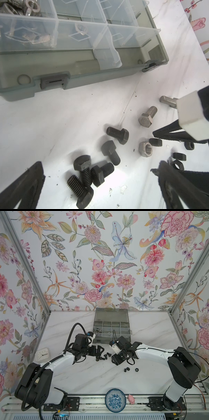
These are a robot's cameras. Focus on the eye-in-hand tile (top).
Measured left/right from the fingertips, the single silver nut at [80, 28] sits 2.6 centimeters to the left.
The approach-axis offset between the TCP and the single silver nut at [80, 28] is 12.4 centimeters.
